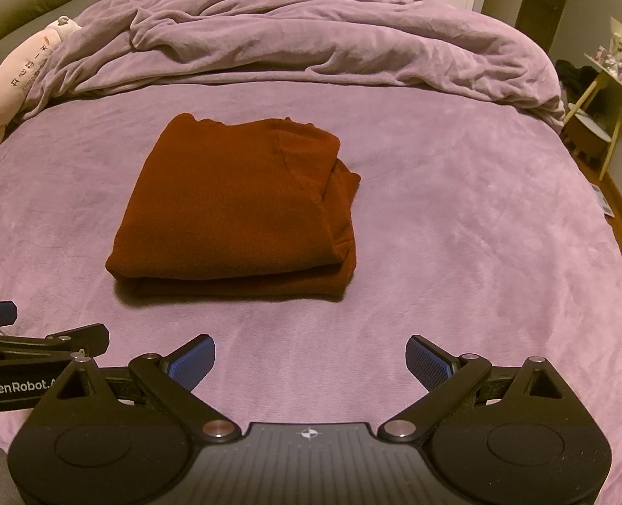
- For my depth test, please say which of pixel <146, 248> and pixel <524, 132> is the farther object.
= pixel <524, 132>
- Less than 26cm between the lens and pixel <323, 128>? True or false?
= False
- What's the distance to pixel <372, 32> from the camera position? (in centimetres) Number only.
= 49.5
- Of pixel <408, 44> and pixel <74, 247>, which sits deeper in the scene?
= pixel <408, 44>
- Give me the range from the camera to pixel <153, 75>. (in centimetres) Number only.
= 52.8
